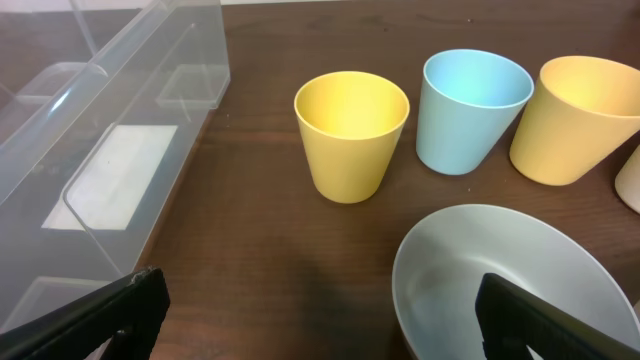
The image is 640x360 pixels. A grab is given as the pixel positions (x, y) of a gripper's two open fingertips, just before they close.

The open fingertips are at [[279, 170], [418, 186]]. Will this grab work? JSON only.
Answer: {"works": false, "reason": "slips"}

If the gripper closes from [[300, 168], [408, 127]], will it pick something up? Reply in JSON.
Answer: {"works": true}

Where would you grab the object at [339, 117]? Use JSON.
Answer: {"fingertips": [[288, 129], [415, 137]]}

